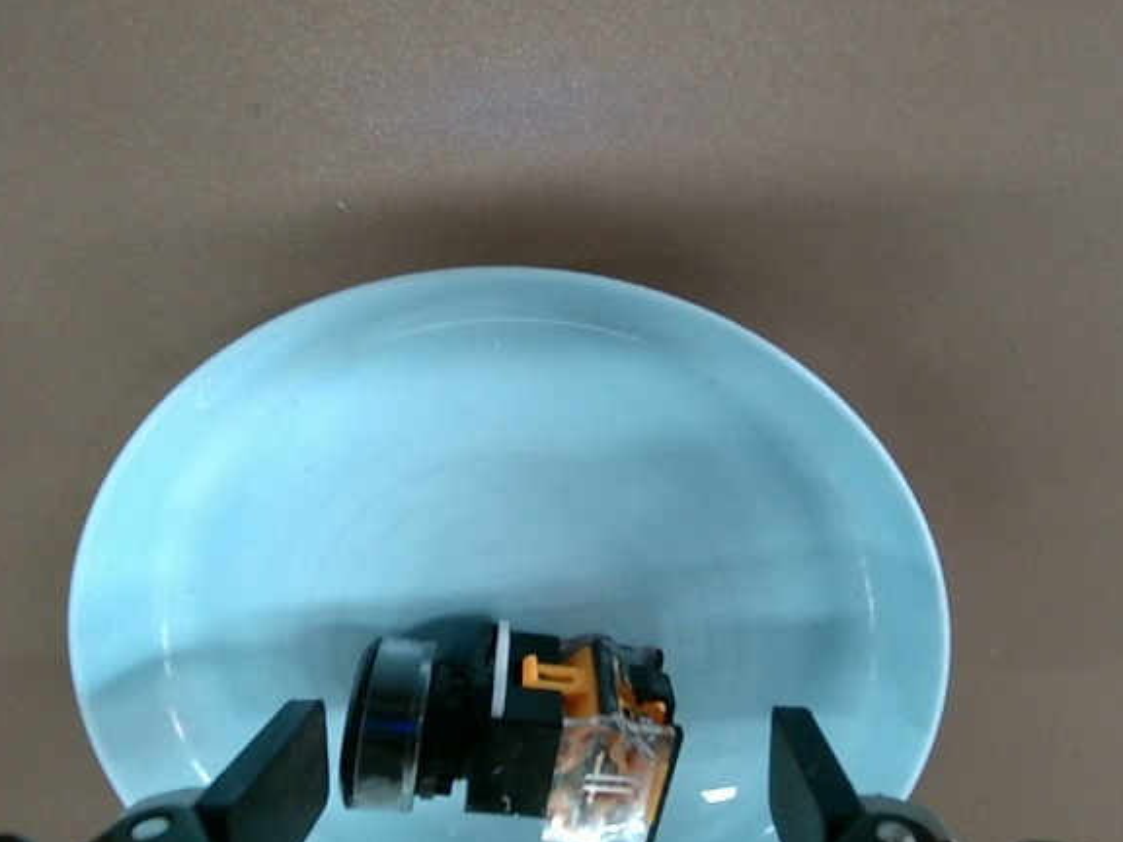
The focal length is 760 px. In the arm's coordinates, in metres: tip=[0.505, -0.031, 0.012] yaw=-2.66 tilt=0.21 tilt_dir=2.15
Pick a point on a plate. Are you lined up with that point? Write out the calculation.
Plate: at (550, 451)
Going straight down, the gripper lands at: (555, 724)
Gap right in the picture ≈ 0.001 m
Gap up in the picture ≈ 0.058 m
Picture right, in the arm's axes = (cos(yaw), sin(yaw)) = (cos(-2.66), sin(-2.66)) = (-0.886, -0.463)
Picture up, in the arm's axes = (-sin(yaw), cos(yaw)) = (0.463, -0.886)
Move = gap right × picture right + gap up × picture up = 0.001 × (-0.886, -0.463) + 0.058 × (0.463, -0.886) = (0.026, -0.052) m
New position = tip + move = (0.505, -0.031) + (0.026, -0.052) = (0.531, -0.083) m
Distance to move = √(0.026² + (-0.052)²) = 0.058 m
Lined up (within 0.02 m)? 0.058 ≥ 0.02, so no
